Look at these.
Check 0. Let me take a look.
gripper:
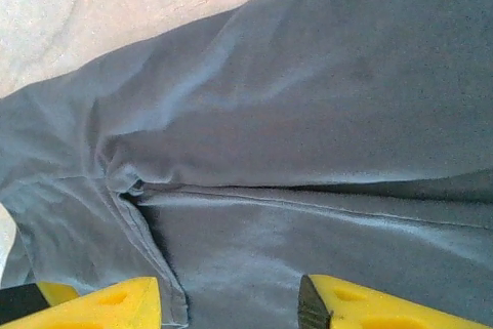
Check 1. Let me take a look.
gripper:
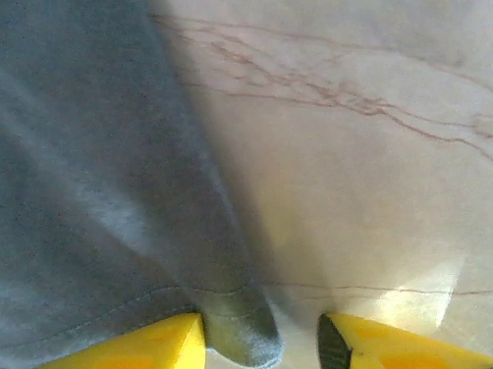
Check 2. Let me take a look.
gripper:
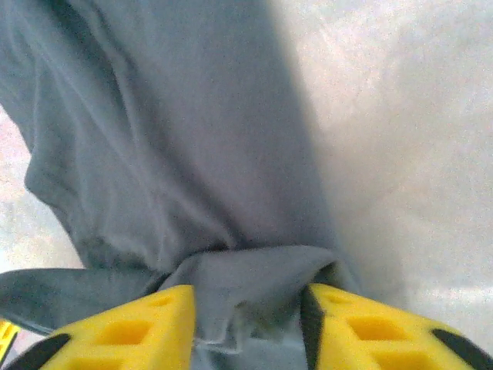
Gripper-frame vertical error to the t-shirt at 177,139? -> Up 2.6 centimeters
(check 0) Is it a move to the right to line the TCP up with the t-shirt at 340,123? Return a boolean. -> True
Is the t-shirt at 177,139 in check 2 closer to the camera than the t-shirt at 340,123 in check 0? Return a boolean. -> True
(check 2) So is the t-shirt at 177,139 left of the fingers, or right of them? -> Left
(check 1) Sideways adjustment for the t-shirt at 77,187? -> Left 3.8 centimeters
